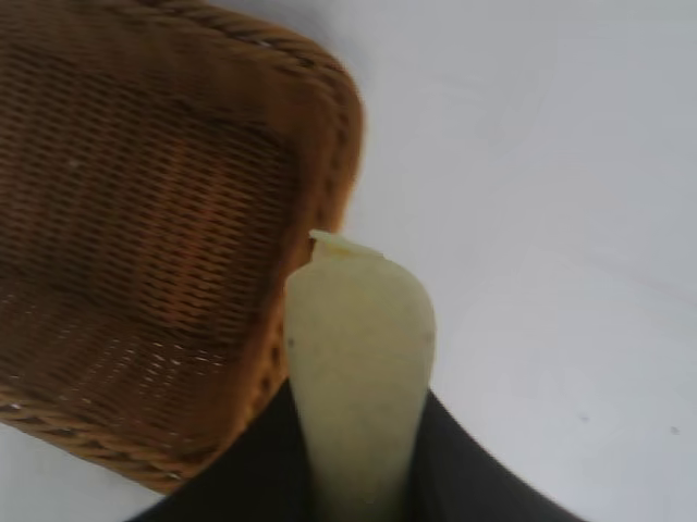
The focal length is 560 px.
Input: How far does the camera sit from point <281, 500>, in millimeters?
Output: 67 millimeters.
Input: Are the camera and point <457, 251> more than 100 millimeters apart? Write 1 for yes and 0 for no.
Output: 1
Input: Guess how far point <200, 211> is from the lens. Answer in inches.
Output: 11.8 inches.
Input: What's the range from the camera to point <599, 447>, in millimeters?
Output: 292 millimeters.
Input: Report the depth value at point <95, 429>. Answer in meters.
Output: 0.238 meters.
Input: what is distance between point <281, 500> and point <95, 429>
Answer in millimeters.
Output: 204 millimeters.
